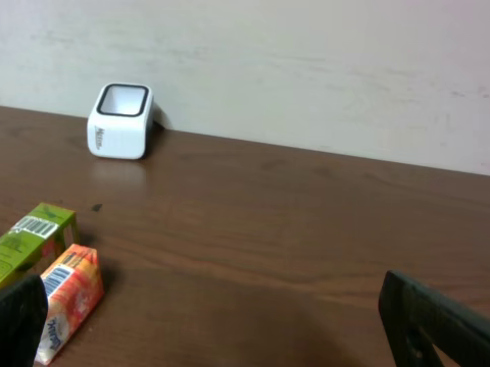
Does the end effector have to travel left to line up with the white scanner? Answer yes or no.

yes

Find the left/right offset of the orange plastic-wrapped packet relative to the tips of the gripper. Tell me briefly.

About 0.100 m to the left, I think.

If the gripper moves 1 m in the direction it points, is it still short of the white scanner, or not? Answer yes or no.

no

